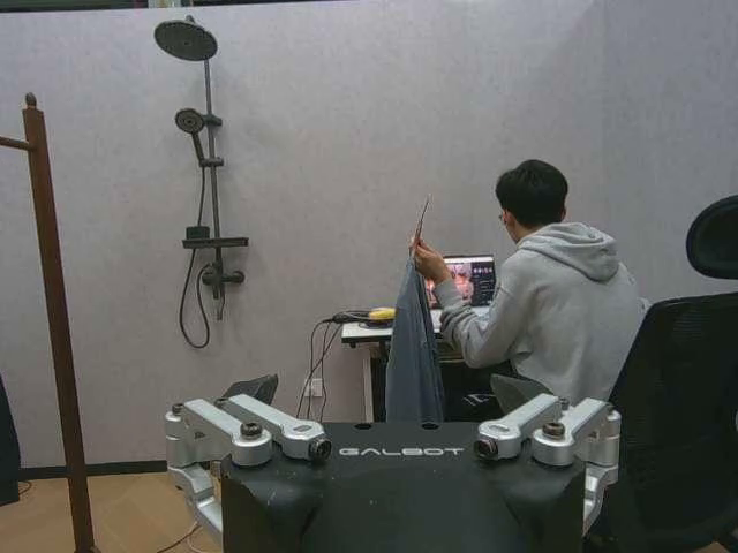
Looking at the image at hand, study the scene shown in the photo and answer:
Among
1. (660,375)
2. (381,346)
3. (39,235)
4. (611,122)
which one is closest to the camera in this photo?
(660,375)

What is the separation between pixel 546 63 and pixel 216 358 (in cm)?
208.3

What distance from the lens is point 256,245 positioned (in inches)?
83.94

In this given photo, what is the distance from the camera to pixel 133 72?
205.8 centimetres

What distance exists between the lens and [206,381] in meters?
2.18

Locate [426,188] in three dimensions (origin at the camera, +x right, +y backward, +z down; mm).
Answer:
(291, -2117, -430)

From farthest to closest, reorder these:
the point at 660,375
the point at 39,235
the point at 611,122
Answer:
the point at 611,122 → the point at 39,235 → the point at 660,375

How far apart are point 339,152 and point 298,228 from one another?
0.40 m

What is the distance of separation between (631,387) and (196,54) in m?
1.86

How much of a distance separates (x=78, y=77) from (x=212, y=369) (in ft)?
4.88

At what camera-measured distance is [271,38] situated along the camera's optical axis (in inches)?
80.83

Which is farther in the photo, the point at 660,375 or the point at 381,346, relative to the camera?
the point at 381,346

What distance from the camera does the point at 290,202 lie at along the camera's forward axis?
83.35 inches

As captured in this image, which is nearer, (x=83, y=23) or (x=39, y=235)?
(x=39, y=235)

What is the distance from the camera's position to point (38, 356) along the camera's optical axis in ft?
7.07

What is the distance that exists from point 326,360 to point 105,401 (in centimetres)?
109.9

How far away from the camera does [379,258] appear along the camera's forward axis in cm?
214.3

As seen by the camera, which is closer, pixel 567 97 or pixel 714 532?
pixel 714 532

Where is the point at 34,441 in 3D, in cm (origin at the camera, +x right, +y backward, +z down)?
(-161.8, -219.2, 79.5)

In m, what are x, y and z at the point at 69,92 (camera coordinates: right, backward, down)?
(-1.357, -2.061, -0.866)

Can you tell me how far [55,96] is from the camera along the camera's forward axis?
81.17 inches

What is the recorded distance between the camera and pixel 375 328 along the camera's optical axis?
1.74m

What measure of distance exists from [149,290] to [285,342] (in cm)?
69.2
